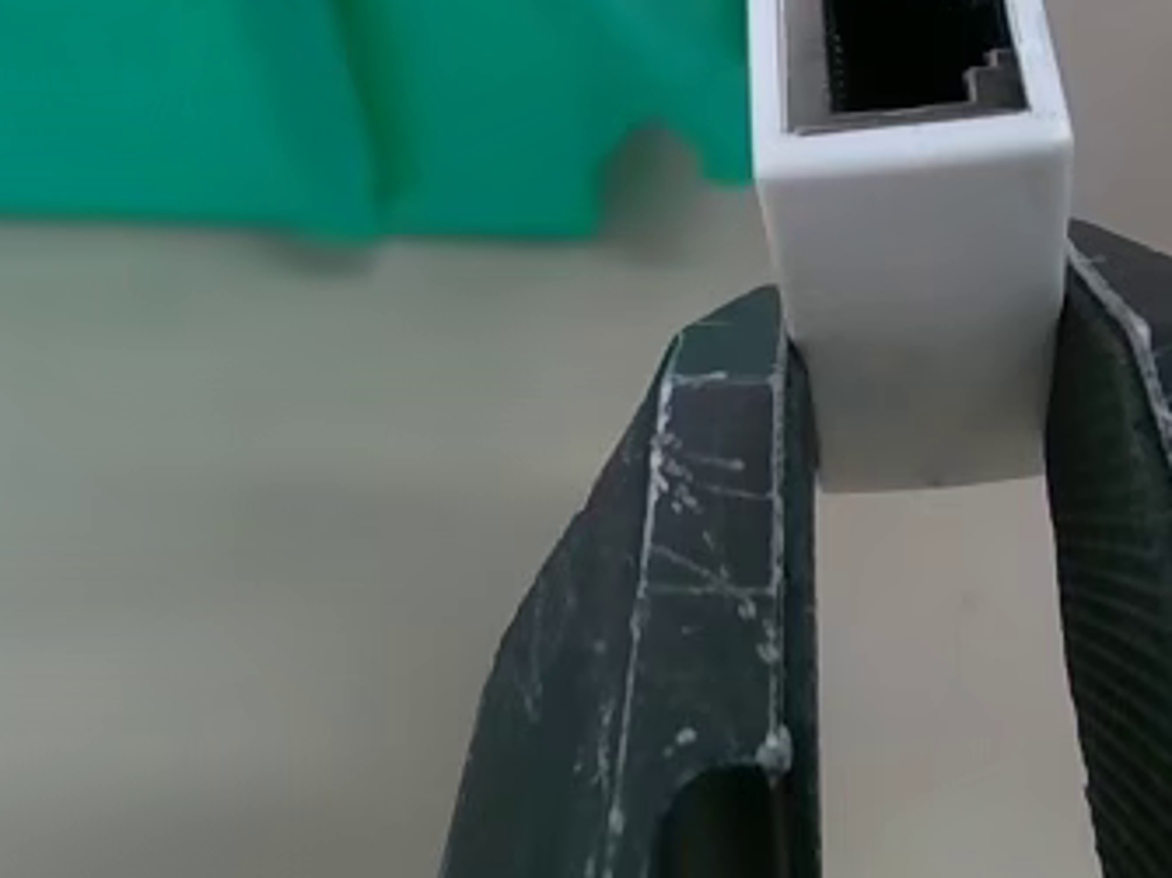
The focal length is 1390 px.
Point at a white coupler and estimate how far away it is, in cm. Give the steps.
Location: (907, 183)
Edge pixels: (769, 220), (1069, 193)
Apparent size = √((1069 - 769)² + (220 - 193)²) = 301 px
Physical size ≈ 1.7 cm
Depth = focal length × physical size / apparent size = 1390 × 1.7 / 301 = 7.9 cm
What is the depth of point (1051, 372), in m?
0.089
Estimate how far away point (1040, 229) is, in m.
0.079
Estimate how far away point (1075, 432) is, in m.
0.084
